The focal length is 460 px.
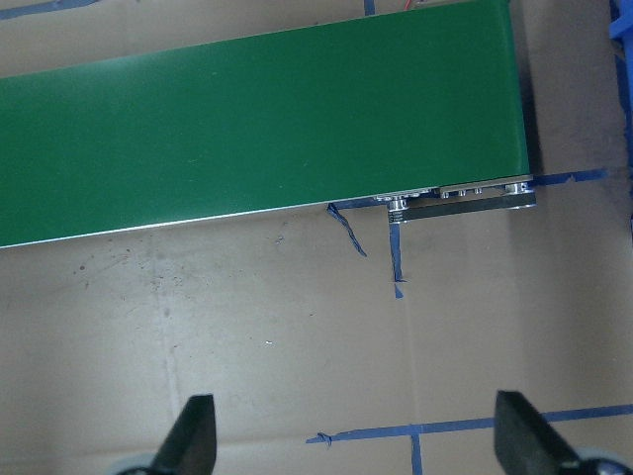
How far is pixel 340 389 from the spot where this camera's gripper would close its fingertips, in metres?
0.334

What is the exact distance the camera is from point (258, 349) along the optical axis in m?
0.481

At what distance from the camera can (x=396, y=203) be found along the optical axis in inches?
16.25

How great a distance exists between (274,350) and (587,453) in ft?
1.104

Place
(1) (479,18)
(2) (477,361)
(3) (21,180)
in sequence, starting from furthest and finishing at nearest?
(2) (477,361), (3) (21,180), (1) (479,18)

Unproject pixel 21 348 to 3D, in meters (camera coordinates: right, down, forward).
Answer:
(-0.321, 0.120, 0.495)

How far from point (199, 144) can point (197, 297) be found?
0.165 metres

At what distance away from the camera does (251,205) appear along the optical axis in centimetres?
40.2

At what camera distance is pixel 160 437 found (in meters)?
0.491

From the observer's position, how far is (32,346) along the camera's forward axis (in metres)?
0.494

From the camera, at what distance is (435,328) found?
470 mm

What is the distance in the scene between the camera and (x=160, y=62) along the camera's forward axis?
1.322 ft

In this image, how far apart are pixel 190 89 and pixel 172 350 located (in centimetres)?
26.6

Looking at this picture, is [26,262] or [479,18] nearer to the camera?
[479,18]

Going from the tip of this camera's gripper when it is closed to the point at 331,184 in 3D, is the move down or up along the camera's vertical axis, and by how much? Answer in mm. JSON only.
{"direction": "up", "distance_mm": 104}

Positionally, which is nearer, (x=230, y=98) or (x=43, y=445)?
(x=230, y=98)

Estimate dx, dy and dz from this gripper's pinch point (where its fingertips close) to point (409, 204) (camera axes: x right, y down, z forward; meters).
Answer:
(0.070, -0.087, 0.253)

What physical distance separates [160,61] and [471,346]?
0.402m

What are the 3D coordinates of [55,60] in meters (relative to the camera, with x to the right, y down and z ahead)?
(-0.274, -0.185, 0.478)

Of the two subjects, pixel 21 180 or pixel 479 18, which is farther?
pixel 21 180

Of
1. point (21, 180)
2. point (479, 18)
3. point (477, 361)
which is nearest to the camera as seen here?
point (479, 18)

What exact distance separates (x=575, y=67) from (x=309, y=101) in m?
0.271

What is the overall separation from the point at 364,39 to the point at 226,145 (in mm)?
149

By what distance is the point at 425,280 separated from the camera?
18.46 inches

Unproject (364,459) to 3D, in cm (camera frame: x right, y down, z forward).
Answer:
(4.8, 23.2, 48.0)

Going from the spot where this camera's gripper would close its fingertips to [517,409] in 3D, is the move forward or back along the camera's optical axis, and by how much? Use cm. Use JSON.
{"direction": "back", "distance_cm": 3.0}

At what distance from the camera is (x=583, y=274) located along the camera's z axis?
0.460 metres
